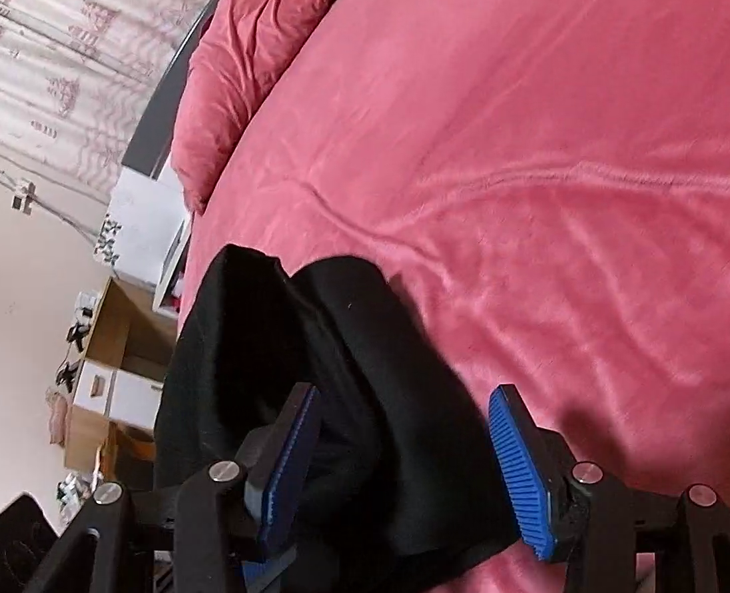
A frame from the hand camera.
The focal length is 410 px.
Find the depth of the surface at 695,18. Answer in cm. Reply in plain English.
Relative to the camera, the surface at 695,18 sits at a depth of 13.0 centimeters.

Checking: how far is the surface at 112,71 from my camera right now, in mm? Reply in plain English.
The camera sees the surface at 112,71 at a depth of 1417 millimeters.

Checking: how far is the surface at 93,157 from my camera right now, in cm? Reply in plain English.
In this image, the depth of the surface at 93,157 is roughly 161.7 centimeters.

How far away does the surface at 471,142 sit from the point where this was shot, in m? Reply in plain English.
Seen from the camera, the surface at 471,142 lies at a depth of 0.253 meters.

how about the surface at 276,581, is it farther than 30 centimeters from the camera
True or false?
false

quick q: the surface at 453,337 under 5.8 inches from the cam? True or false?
false

